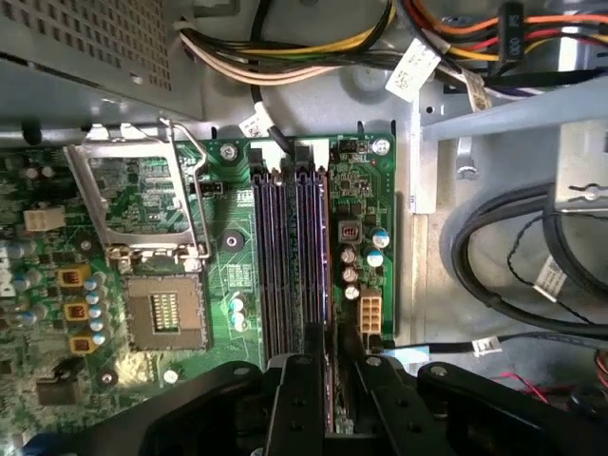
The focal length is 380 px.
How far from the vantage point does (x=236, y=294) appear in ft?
0.627

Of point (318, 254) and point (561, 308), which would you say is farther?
point (561, 308)

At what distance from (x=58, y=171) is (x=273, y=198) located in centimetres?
10.6

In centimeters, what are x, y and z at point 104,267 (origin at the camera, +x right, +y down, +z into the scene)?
(-10.2, 1.8, 19.0)

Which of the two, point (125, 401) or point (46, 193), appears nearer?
point (46, 193)

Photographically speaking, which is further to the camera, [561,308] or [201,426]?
[561,308]

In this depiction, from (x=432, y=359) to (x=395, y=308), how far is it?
3.8 centimetres

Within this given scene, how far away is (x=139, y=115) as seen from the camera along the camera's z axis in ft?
0.456

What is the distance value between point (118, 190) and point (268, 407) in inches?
5.16

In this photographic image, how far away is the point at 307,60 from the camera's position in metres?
0.170

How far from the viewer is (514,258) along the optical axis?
19.9 centimetres

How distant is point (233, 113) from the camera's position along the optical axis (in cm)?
18.3

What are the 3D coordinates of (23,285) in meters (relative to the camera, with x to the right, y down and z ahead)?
(-0.138, 0.026, 0.182)

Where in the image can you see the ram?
(329,374)

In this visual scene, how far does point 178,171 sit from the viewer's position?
156mm

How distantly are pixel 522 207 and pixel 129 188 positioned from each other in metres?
0.190

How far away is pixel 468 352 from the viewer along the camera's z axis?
19.9 centimetres

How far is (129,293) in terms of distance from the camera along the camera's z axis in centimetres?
19.0
